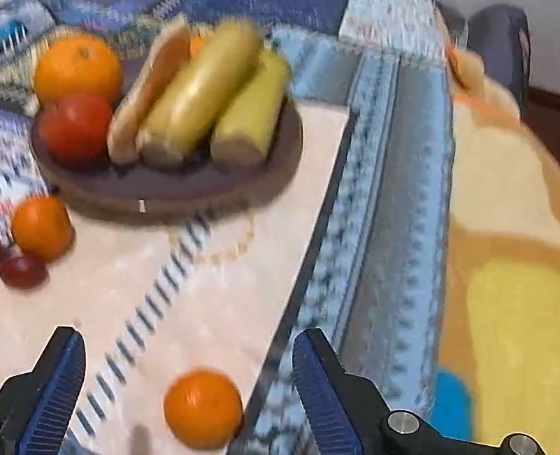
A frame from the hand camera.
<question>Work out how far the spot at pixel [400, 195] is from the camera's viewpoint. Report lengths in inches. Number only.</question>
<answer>11.3</answer>
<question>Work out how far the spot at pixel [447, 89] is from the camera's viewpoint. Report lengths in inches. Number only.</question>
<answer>15.1</answer>
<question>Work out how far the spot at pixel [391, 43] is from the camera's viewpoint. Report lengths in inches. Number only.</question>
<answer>17.3</answer>
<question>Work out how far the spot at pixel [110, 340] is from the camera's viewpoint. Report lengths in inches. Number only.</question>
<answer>7.7</answer>
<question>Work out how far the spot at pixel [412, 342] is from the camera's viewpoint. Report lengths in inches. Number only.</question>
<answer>8.7</answer>
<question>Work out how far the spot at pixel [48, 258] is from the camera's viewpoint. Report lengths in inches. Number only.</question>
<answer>8.4</answer>
